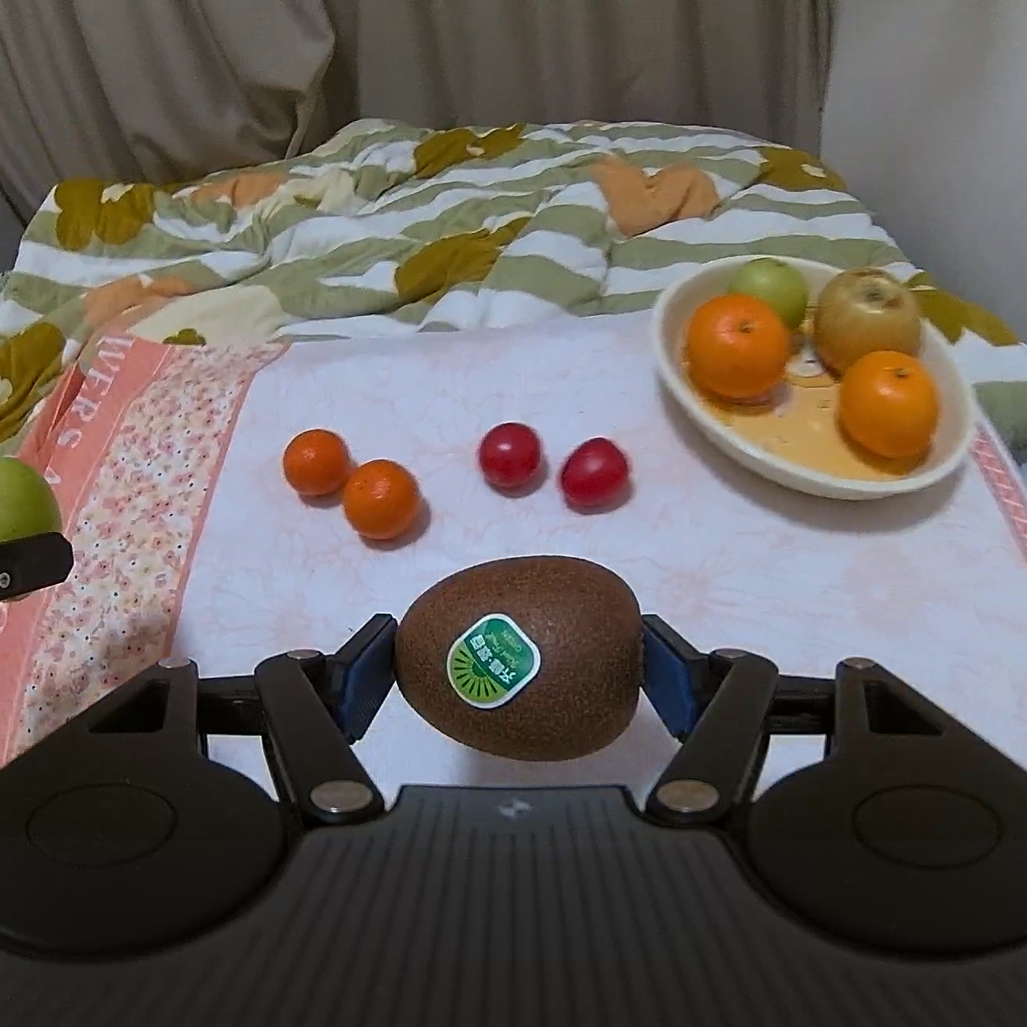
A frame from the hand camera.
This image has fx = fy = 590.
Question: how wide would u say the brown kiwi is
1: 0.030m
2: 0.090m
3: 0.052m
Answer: 3

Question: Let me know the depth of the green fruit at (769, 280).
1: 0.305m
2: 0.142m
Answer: 1

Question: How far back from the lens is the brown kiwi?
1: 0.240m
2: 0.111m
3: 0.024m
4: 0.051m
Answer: 2

